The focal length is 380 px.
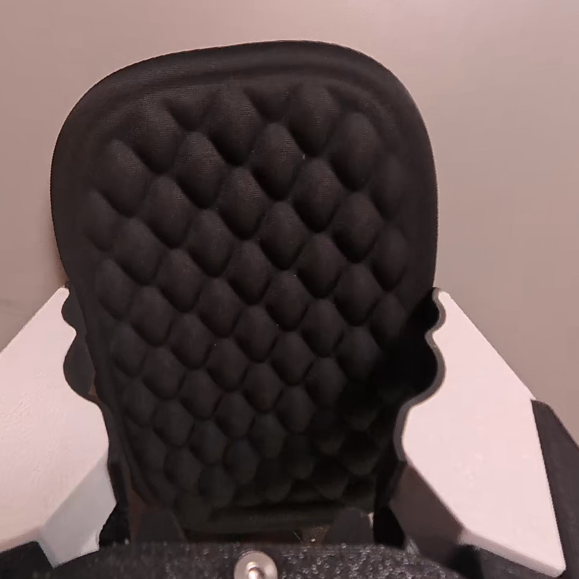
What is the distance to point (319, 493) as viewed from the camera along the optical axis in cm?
14.6

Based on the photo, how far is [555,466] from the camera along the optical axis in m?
0.07

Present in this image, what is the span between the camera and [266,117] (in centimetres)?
10.6

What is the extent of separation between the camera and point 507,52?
0.13 meters

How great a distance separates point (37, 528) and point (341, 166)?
0.350 ft

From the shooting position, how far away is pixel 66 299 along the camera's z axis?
10.9cm

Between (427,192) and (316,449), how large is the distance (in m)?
0.10

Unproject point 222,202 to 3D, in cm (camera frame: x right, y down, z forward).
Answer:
(-2.0, -2.5, 11.2)

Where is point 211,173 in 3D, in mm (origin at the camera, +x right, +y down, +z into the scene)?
(-23, -33, 108)

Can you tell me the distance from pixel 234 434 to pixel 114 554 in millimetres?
90

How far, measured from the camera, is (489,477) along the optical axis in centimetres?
6.7

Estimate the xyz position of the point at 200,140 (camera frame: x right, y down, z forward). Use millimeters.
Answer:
(-25, -41, 106)

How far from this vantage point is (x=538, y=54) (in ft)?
0.43

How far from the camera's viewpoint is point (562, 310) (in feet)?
0.52

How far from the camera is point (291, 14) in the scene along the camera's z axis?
0.396 ft
